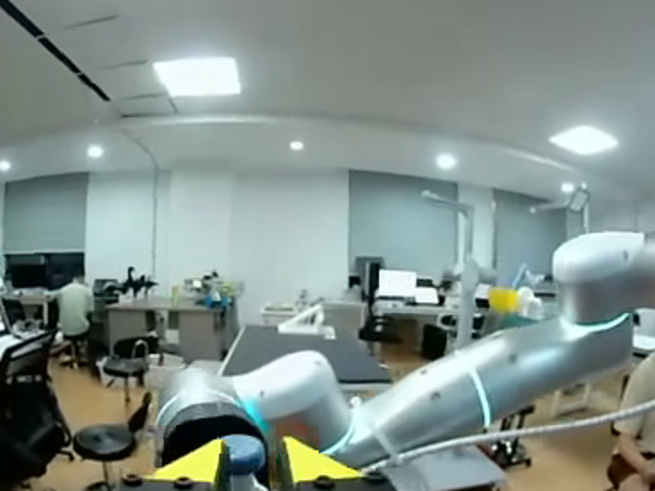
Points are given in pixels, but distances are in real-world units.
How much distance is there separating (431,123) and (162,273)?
12.011ft

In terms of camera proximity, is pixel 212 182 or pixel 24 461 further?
pixel 212 182

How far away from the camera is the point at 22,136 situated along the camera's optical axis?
2823 millimetres

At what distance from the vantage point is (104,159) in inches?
158.76

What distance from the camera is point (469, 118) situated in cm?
337.1

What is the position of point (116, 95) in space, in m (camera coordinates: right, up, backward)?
(-1.685, 1.352, -2.658)

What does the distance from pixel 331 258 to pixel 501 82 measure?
10.596 feet

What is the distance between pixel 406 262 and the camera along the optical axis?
5.36 metres

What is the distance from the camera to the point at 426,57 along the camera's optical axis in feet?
7.80

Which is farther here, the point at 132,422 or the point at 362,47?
the point at 362,47

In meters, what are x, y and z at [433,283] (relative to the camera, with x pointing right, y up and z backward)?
(1.550, -0.513, -5.333)

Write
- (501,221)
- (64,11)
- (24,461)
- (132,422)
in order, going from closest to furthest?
1. (24,461)
2. (132,422)
3. (64,11)
4. (501,221)

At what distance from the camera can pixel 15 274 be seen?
414.8 cm

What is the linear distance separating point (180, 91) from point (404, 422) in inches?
119.17

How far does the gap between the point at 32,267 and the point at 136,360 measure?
12.071 ft

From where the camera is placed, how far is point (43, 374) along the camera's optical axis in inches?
46.82

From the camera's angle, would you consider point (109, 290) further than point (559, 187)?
No

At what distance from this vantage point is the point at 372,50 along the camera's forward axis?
2.35 m

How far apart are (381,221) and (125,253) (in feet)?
11.56

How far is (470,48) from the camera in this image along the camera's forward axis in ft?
7.11

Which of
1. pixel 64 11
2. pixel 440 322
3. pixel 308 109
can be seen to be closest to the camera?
pixel 64 11

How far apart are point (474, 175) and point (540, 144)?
141.1 cm

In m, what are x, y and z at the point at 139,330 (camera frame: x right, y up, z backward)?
(-1.780, -0.787, -3.216)
